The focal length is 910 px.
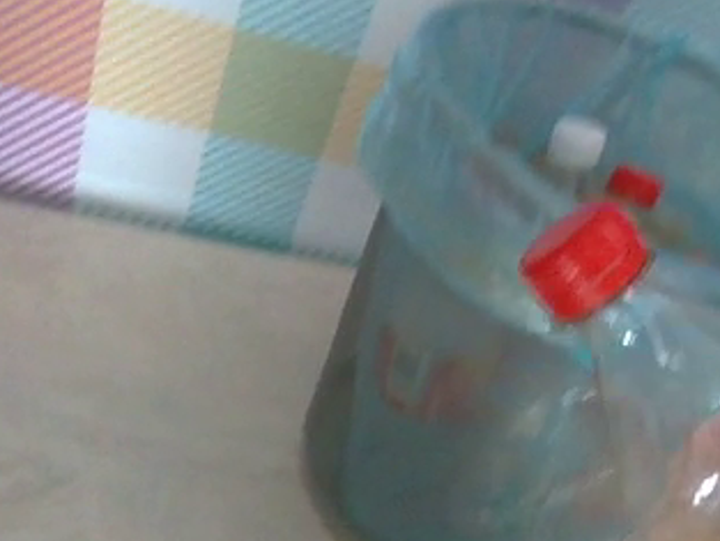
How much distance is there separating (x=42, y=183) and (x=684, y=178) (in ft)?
1.528

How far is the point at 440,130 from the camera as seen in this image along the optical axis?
14.79 inches

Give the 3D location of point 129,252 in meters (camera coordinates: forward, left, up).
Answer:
(0.678, 0.170, 0.013)

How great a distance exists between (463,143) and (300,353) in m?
0.319

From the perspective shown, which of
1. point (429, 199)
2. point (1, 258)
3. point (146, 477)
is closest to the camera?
point (429, 199)

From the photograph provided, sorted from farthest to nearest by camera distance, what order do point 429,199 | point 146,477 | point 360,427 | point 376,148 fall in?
point 146,477
point 360,427
point 376,148
point 429,199

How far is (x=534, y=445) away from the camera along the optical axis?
425mm

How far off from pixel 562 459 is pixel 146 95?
1.333 feet

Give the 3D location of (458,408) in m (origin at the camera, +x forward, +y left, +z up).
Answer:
(0.437, -0.048, -0.068)

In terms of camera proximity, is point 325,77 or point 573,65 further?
point 325,77

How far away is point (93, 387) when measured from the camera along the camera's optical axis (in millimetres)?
569

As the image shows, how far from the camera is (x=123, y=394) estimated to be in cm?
57.3

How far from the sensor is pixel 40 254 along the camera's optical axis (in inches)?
25.36

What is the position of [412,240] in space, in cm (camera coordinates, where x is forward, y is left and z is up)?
(37.5, -2.2, 1.2)

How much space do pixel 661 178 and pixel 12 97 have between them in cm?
44.8

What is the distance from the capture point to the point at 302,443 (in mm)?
590

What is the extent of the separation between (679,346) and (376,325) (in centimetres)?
25.8

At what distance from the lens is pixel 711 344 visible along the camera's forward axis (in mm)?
222

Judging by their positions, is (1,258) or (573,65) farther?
(1,258)

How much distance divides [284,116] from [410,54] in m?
0.275

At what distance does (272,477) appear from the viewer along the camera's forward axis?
0.561 meters

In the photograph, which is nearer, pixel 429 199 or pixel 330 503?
pixel 429 199

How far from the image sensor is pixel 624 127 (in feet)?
1.843
